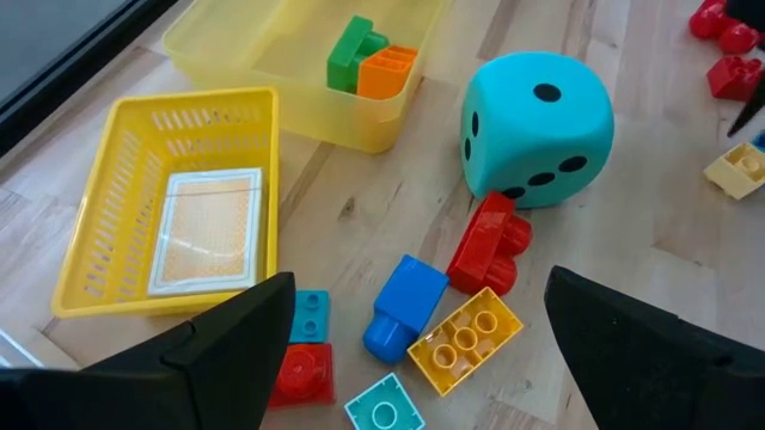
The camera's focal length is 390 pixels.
(1) To nest the blue brick at <380, 410> onto the teal die at <538, 112>, which horizontal direction must the blue brick at <380, 410> move as the camera sees it: left or right?
Solution: Right.
(2) If you spun the picture half a turn, which of the blue brick at <380, 410> or the yellow brick at <471, 335> would sit lower in the frame?
Solution: The yellow brick.
(3) If y coordinates were measured upward from the bottom edge of the photo, which of the blue brick at <380, 410> or the teal die at <538, 112> would have the larger y?
Solution: The teal die.
(4) In a y-up frame laid over the photo, is the y component of the offset vector from the teal die at <538, 112> toward the yellow brick at <471, 335> positive or negative?
Solution: Negative.
(5) The arm sets a ruler down so it separates the blue brick at <380, 410> from the teal die at <538, 112>. Which side of the ruler is the blue brick at <380, 410> on in the image, right or left?
Solution: Left.
